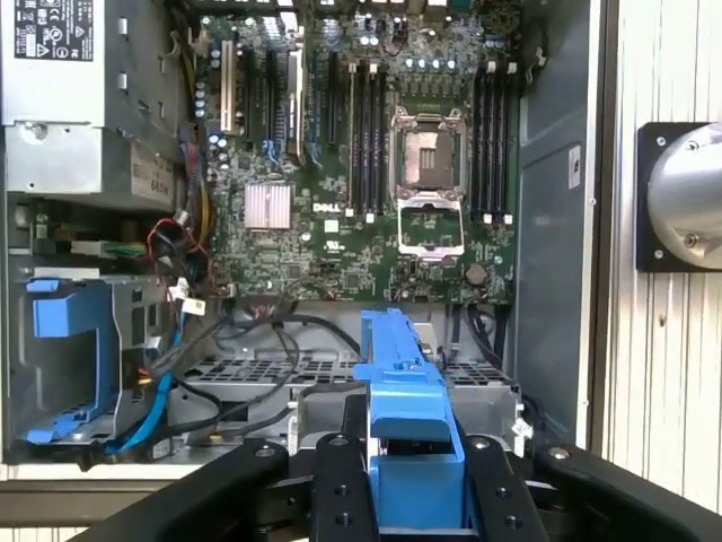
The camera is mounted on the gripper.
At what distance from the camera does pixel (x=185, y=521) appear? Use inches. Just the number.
3.3
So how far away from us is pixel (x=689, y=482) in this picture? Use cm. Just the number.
48.5
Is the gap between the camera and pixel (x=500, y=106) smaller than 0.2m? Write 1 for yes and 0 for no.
0
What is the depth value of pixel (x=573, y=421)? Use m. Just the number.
0.317
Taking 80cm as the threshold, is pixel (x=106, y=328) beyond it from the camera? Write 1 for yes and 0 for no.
0
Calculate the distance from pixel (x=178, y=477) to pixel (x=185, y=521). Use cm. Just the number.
26.2
